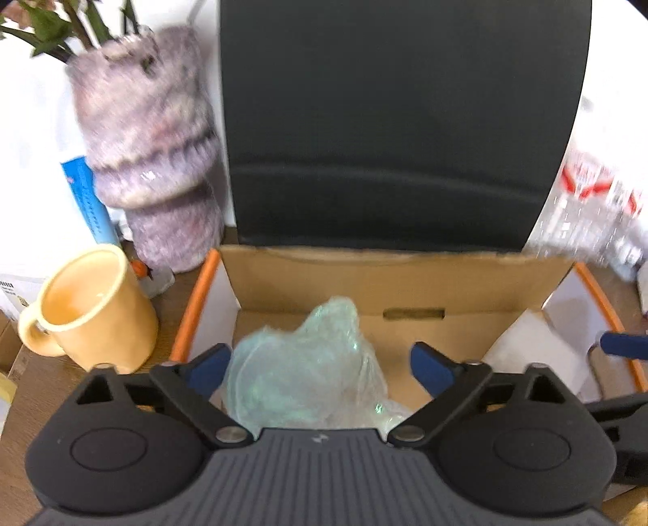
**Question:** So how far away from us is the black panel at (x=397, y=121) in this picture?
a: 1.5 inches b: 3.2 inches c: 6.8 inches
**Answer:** c: 6.8 inches

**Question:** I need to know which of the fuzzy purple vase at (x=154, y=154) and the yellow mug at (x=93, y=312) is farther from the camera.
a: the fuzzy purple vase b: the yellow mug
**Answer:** a: the fuzzy purple vase

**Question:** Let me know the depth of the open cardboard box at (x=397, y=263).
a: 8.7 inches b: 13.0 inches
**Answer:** a: 8.7 inches

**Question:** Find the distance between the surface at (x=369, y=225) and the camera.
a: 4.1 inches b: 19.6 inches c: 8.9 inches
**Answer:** c: 8.9 inches

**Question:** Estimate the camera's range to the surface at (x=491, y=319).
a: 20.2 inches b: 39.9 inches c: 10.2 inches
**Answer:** c: 10.2 inches

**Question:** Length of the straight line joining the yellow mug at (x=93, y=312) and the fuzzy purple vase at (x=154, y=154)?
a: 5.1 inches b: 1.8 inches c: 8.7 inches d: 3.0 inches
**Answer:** a: 5.1 inches

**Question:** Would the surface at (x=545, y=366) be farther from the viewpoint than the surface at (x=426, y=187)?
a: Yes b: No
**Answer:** b: No

